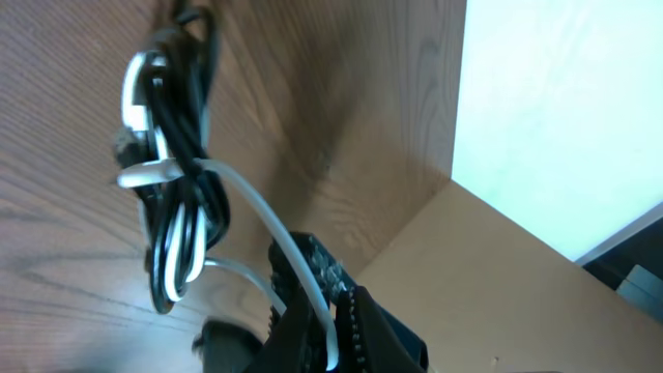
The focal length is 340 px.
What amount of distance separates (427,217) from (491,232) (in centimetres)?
16.8

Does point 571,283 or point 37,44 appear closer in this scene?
point 37,44

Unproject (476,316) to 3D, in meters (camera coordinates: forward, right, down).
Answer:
(0.803, 0.341, 0.311)

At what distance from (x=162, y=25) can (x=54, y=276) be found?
24.3 cm

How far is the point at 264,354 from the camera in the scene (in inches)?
2.35

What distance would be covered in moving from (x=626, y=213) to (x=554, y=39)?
33.9cm

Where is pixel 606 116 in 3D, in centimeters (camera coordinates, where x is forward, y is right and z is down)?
(45.6, 37.4, -9.6)

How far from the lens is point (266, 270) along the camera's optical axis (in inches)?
21.95

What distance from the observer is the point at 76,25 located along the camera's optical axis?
206mm

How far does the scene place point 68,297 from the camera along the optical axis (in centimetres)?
32.5

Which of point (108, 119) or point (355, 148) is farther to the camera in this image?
point (355, 148)

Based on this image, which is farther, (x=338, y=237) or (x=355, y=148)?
(x=338, y=237)

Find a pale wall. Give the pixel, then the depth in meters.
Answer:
(560, 104), 0.498 meters

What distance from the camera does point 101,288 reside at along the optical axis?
344 millimetres

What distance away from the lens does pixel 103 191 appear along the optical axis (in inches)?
11.12

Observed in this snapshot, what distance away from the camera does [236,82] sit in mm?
306

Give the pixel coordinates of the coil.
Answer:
(170, 197)

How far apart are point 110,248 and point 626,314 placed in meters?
0.965

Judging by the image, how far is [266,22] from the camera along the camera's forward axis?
0.291 metres
